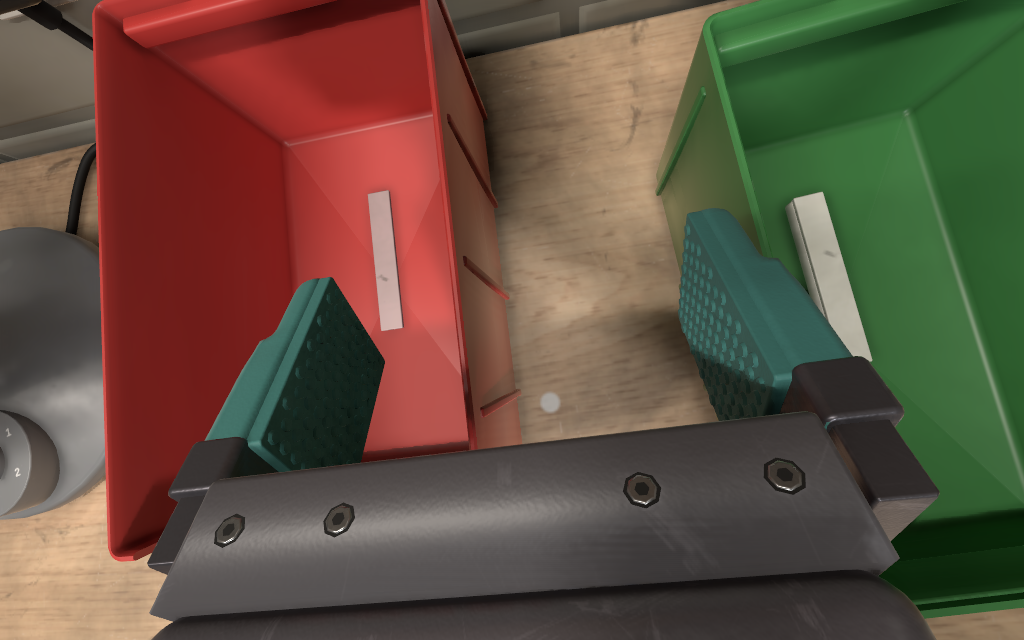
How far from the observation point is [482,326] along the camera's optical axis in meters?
0.194

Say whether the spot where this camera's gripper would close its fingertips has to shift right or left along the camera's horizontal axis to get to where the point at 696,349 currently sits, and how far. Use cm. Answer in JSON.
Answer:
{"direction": "right", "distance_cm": 5.0}

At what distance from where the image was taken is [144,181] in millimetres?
206

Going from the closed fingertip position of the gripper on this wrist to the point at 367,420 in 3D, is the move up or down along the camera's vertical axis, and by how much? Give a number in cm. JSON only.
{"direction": "down", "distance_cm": 3.6}

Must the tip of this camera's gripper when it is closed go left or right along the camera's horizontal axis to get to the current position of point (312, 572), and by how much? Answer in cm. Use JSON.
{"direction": "left", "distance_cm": 2.8}

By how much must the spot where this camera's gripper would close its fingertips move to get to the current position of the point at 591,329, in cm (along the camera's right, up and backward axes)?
(4.8, -1.2, -14.4)

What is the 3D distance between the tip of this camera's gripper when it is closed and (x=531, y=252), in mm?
158

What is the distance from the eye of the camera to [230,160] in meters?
0.261

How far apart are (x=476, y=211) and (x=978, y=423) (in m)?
0.284

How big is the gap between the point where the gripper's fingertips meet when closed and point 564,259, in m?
0.156

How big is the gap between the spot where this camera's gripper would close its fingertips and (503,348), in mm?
118

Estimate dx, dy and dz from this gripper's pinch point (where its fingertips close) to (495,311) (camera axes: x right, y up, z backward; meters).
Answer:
(-0.009, -0.002, -0.105)

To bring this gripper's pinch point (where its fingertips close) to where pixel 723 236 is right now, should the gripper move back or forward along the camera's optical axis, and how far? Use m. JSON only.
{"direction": "back", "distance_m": 0.030}

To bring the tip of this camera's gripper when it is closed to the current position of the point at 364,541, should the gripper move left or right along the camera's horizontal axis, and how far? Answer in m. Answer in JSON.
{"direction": "left", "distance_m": 0.021}

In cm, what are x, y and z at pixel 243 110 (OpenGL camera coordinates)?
(-16.4, 12.8, -27.4)

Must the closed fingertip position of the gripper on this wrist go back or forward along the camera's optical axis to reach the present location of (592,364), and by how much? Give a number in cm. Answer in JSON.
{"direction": "forward", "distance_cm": 14.2}

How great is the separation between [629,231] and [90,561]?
432 millimetres

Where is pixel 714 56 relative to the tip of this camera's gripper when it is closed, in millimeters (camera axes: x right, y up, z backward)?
(68, 83, -21)

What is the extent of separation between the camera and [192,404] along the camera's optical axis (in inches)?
8.46

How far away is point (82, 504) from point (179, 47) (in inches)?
12.45
